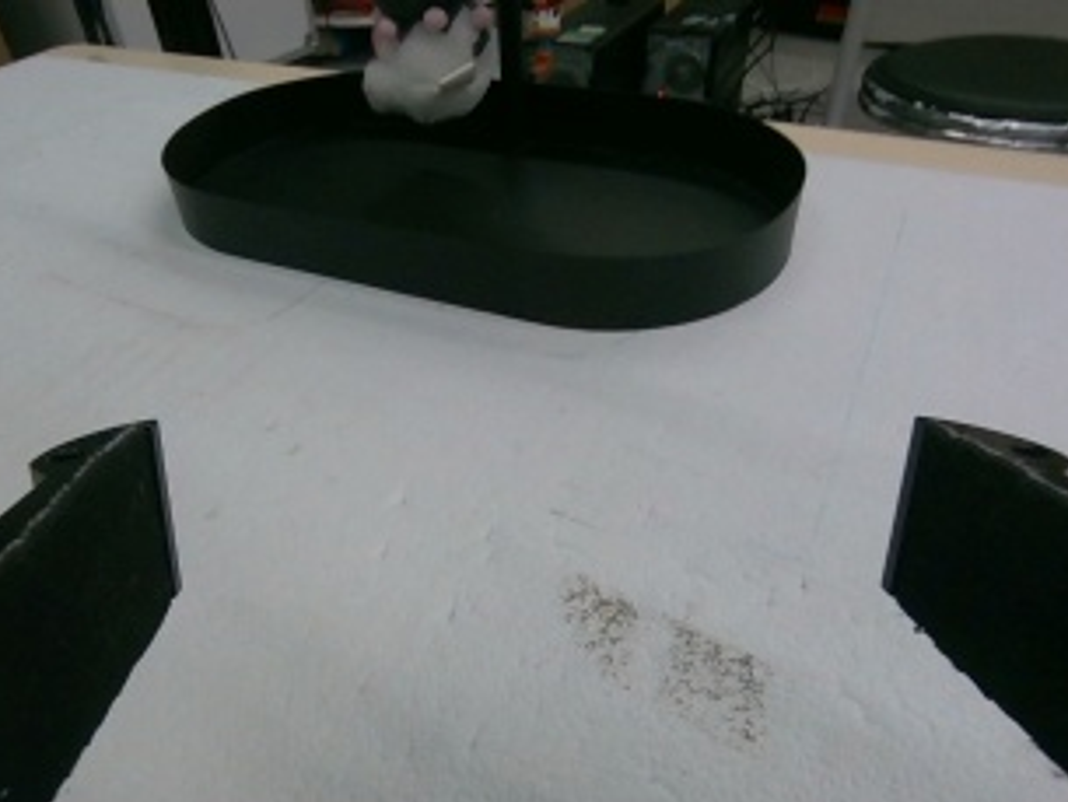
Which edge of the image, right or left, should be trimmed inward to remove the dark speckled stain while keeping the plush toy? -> right
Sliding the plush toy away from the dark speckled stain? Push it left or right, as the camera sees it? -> left
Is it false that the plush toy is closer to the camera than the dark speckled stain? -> yes
